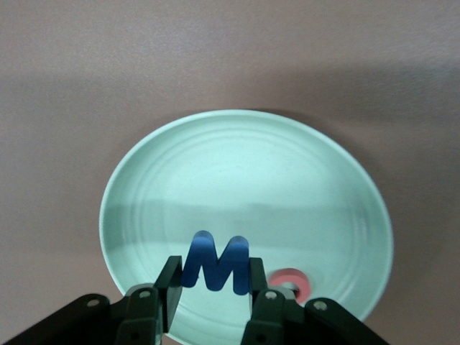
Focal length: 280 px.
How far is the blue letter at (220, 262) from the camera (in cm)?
14.4
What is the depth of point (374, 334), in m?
0.09
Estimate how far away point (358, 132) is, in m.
0.18
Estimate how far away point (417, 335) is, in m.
0.23
